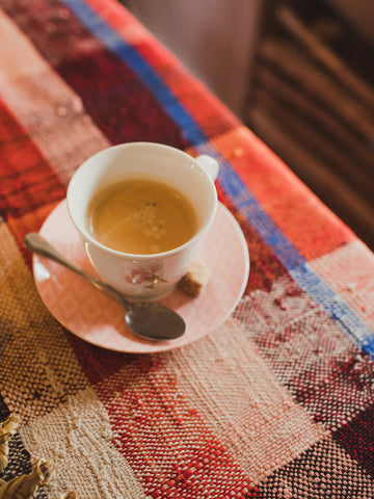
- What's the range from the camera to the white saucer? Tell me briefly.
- The camera sees the white saucer at a depth of 18.4 inches.
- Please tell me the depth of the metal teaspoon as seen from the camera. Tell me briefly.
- The metal teaspoon is at a depth of 18.2 inches.
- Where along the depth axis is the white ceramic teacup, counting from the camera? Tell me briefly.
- The z-distance from the camera to the white ceramic teacup is 19.3 inches.
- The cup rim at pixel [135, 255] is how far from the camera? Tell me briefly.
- The cup rim at pixel [135, 255] appears at a camera distance of 17.0 inches.
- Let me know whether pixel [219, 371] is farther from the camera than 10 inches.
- yes
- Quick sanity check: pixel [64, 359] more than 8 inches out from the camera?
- yes
